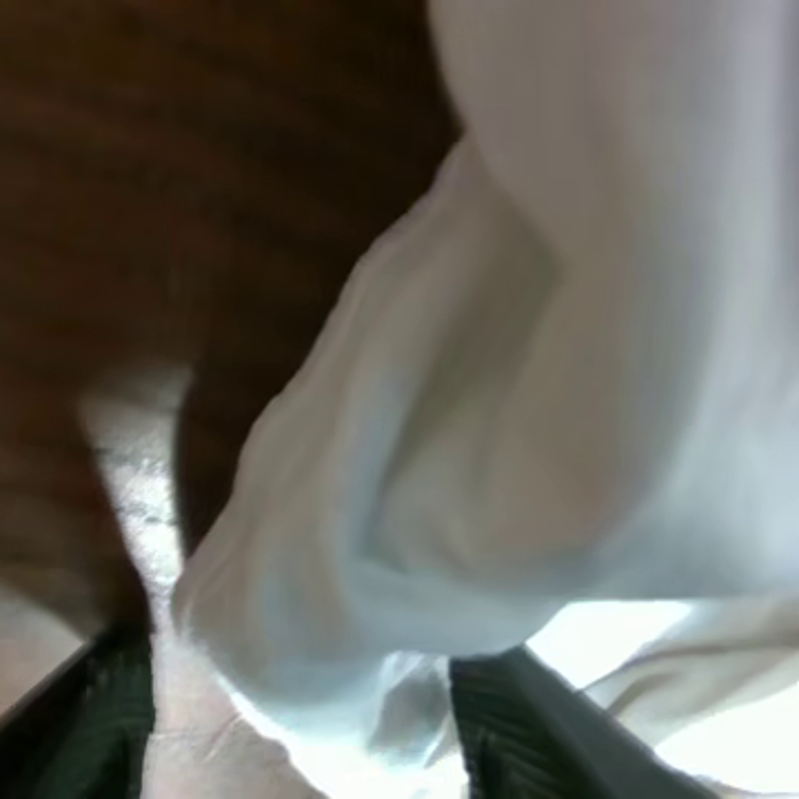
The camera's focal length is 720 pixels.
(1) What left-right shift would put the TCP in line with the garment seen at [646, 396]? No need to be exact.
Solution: 0.03 m to the right
